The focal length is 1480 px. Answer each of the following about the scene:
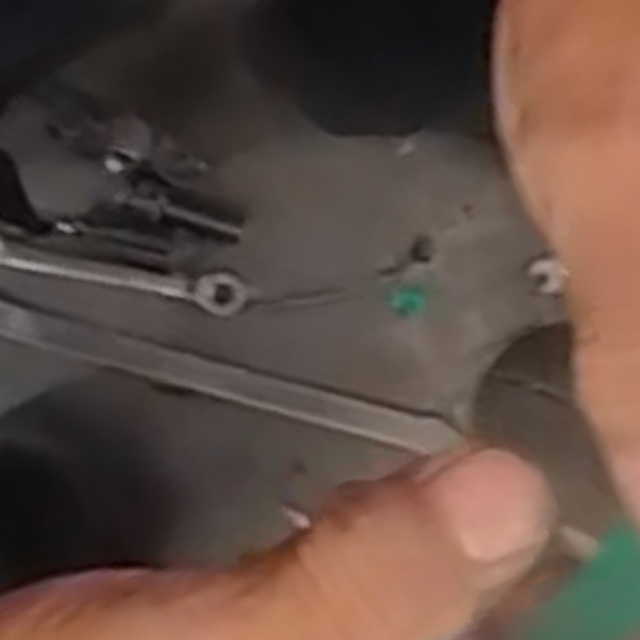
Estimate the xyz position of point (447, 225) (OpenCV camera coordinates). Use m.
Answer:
(0.077, -0.058, 0.904)

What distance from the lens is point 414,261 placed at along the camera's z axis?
2.945ft

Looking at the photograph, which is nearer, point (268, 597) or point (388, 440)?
point (268, 597)

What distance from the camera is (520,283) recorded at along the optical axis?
0.895 m

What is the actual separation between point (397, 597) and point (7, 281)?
0.680m

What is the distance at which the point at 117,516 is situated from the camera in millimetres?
841

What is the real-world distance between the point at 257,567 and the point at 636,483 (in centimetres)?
6.1

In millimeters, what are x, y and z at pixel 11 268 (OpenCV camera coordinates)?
(-184, -31, 880)

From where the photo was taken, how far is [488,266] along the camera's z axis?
0.898 metres

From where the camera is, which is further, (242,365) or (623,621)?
(242,365)

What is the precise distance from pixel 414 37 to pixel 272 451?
0.862 ft

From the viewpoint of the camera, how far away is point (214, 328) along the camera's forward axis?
0.879m

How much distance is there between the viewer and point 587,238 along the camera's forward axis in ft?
0.775

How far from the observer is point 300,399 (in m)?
0.871

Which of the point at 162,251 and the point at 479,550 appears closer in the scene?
the point at 479,550

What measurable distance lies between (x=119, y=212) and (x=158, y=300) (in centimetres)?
5.8

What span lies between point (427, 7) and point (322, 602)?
1.864ft

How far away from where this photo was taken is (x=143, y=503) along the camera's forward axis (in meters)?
0.849

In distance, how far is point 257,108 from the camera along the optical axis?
0.899m

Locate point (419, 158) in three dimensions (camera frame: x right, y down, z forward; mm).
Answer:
(61, -100, 910)

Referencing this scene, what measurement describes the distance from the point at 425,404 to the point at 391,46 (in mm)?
221
